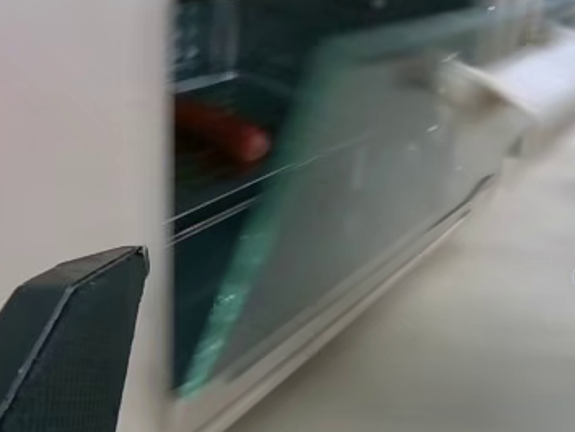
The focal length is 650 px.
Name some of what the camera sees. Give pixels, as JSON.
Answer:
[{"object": "red sausage", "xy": [223, 134]}]

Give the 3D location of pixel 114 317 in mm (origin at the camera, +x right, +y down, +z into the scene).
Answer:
(-24, 14, 89)

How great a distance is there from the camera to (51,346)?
69mm

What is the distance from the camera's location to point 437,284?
1.227ft

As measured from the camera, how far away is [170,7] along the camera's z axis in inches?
5.52

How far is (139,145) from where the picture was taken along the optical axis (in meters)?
0.147

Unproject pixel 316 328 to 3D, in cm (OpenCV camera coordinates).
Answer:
(1.2, 4.5, 25.7)

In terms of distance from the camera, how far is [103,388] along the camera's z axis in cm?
8.3

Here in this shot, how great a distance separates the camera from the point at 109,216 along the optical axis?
153 millimetres

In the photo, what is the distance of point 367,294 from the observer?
0.952ft

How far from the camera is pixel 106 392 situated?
8.4 centimetres
